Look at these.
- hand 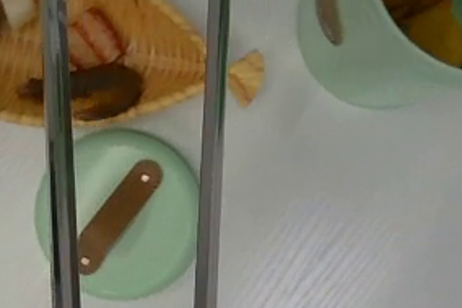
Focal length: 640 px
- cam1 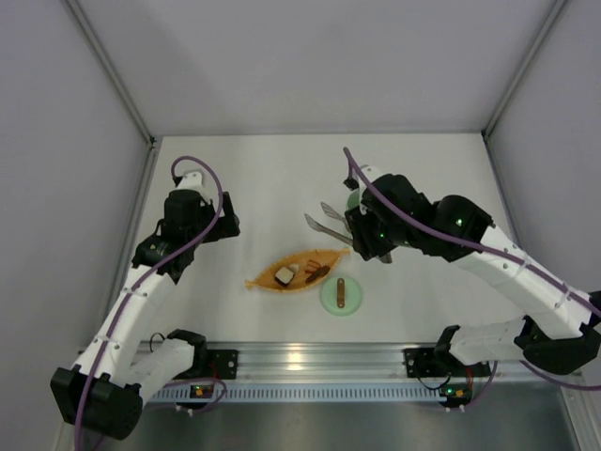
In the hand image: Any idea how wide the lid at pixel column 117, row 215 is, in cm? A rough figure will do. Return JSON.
{"answer_cm": 7}

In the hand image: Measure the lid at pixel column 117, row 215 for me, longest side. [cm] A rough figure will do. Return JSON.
{"answer_cm": 10}

